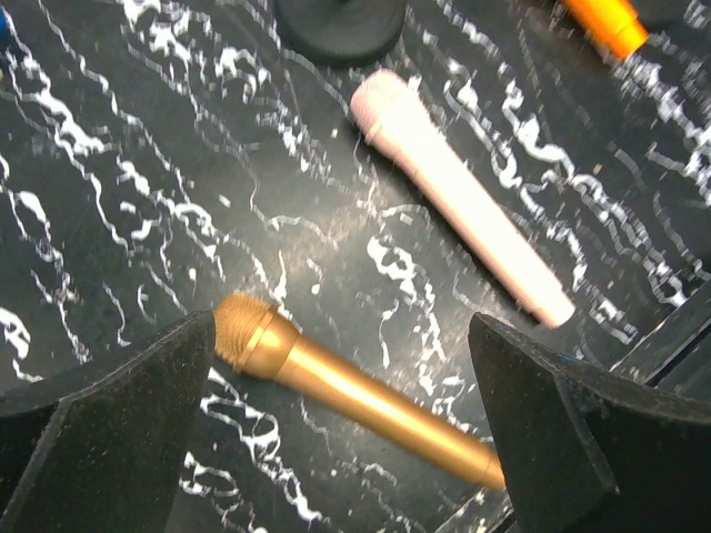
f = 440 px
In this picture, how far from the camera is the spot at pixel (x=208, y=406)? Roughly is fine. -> 30 centimeters.
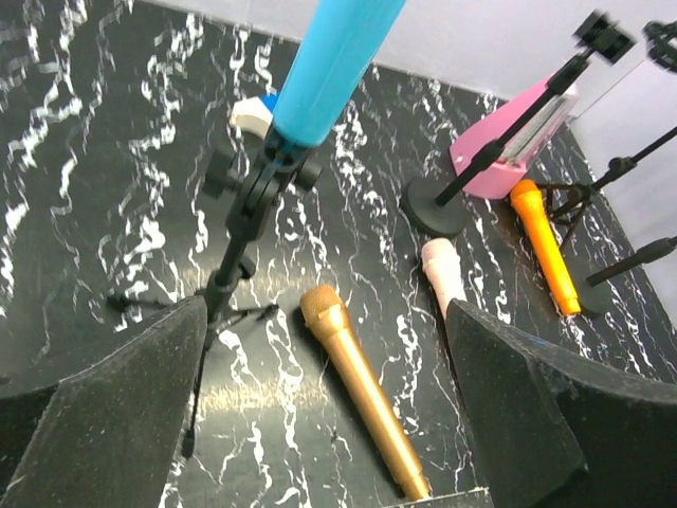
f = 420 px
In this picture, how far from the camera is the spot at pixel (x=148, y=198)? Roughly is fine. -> 47 centimeters.
